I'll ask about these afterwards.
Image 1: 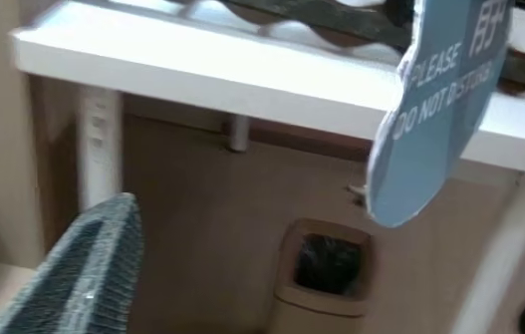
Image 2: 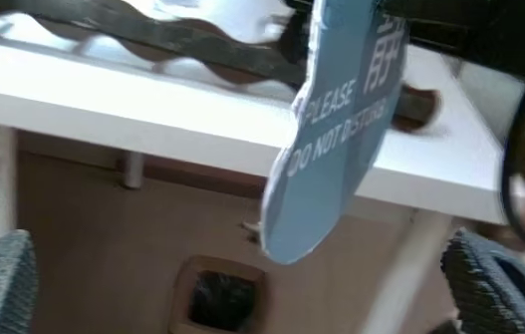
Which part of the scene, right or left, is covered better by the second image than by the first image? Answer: right
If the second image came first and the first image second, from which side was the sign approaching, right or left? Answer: left
